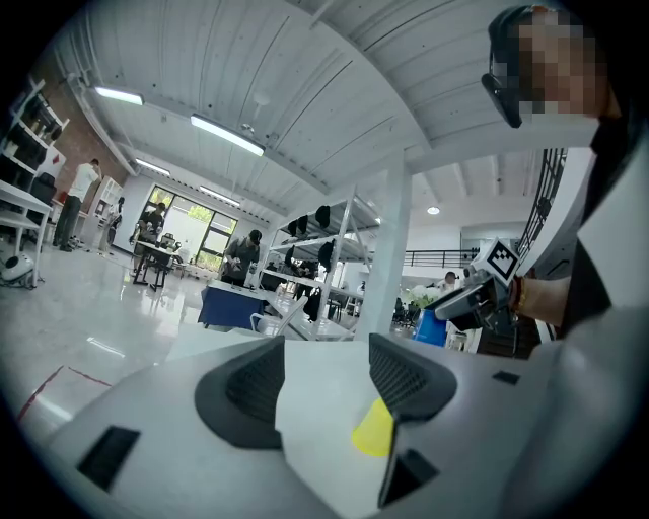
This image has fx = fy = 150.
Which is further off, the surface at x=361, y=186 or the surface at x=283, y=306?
the surface at x=361, y=186

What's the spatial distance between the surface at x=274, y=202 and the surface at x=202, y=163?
2.13m

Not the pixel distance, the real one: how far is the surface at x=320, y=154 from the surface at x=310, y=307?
2.24m

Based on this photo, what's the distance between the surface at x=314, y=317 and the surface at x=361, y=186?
2.27m

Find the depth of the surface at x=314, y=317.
1.14m

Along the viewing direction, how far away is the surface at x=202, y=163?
2.70m

